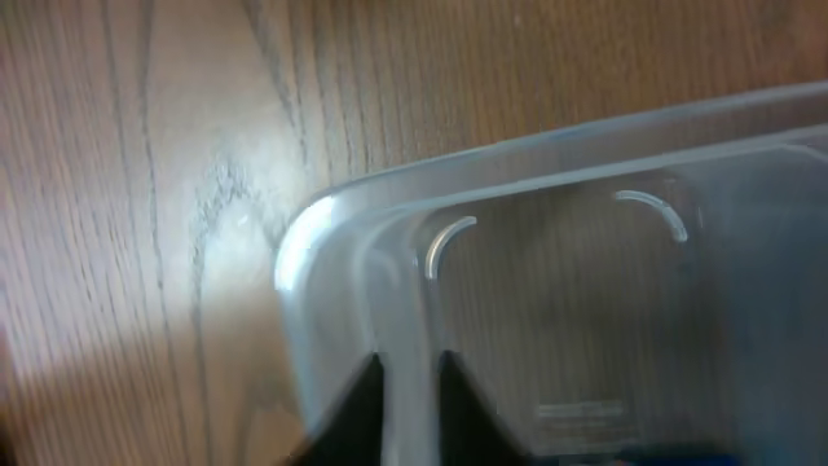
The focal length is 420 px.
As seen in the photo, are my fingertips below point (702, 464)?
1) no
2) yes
1
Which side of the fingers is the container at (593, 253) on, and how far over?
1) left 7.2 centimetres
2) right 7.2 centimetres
2
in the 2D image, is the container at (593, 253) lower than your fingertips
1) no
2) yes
1
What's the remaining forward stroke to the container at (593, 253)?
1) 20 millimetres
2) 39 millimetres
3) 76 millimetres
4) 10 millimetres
3
